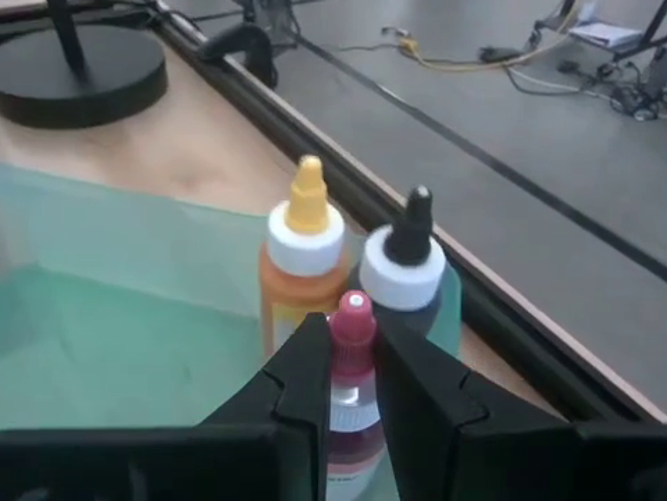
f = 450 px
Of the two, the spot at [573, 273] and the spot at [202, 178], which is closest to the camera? spot at [202, 178]
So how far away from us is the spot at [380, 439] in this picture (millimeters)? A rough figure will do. 128
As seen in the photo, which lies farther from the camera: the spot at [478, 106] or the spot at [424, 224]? spot at [478, 106]
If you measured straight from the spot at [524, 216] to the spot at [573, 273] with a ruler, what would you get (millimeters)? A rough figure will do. 271
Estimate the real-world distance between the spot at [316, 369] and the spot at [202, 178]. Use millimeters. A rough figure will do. 274
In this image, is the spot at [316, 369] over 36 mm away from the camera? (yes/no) yes
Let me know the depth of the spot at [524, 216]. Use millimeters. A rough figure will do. 1632
